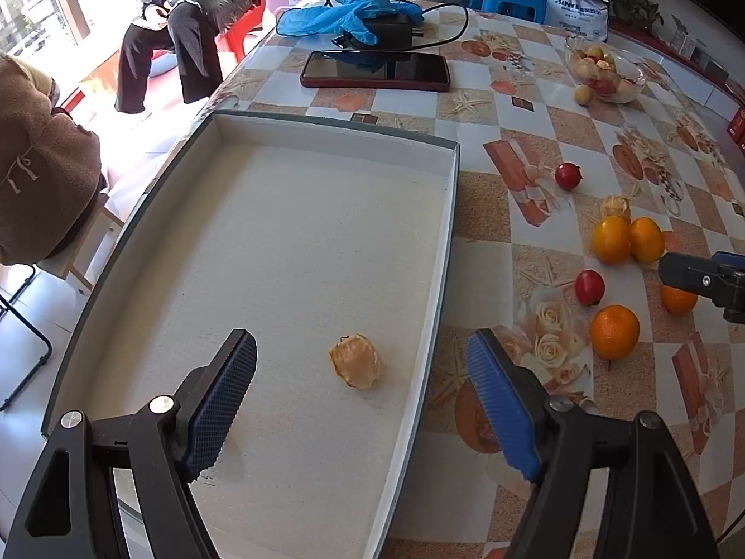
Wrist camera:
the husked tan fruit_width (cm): 2.3
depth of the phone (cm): 33.8
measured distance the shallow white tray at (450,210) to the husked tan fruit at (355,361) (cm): 10.6
